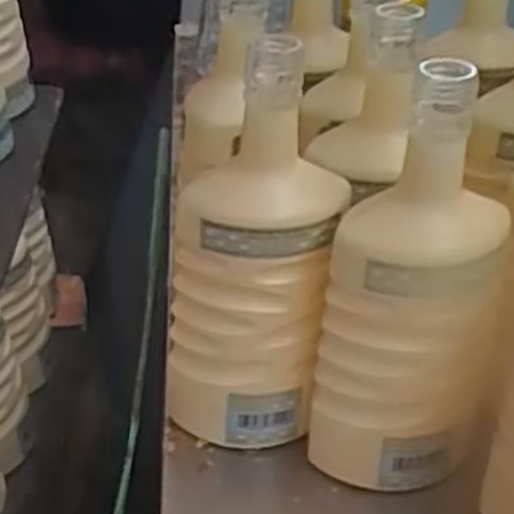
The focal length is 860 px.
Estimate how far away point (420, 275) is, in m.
0.441
